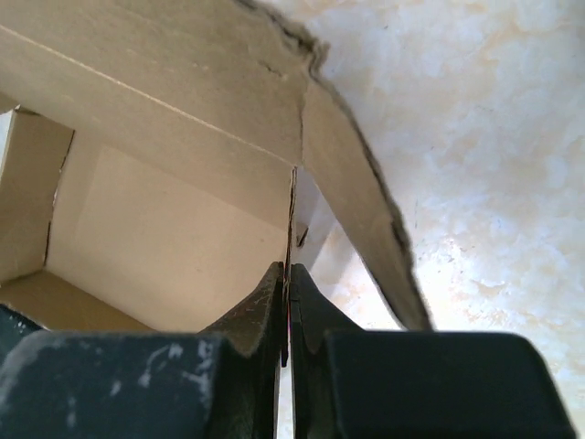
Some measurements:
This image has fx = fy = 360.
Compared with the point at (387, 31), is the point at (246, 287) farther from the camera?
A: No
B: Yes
B

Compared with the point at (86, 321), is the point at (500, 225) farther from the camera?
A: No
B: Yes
A

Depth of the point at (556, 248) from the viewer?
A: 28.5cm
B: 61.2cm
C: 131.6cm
A

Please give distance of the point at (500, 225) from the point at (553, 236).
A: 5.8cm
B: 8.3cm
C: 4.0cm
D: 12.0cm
C

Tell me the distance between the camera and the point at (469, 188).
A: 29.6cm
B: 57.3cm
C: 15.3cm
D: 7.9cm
A

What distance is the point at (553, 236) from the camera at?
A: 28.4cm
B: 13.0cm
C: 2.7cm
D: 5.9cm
A

